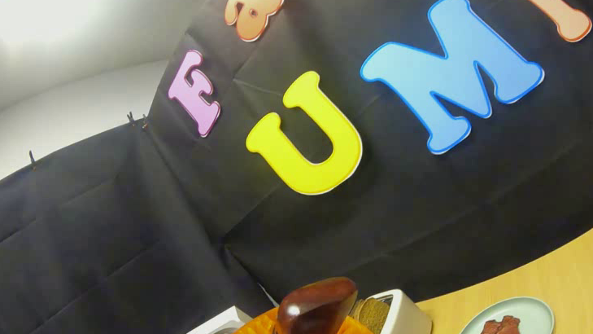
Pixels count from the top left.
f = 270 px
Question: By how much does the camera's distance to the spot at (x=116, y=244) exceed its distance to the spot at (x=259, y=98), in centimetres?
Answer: Approximately 14.1 cm

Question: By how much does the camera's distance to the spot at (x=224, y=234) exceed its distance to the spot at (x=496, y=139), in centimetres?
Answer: Approximately 43.9 cm

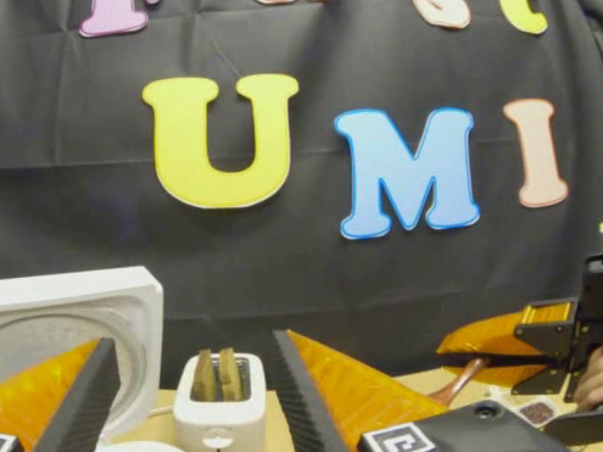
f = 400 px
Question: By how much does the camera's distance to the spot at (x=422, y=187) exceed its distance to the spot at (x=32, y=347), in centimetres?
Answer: Approximately 62.6 cm

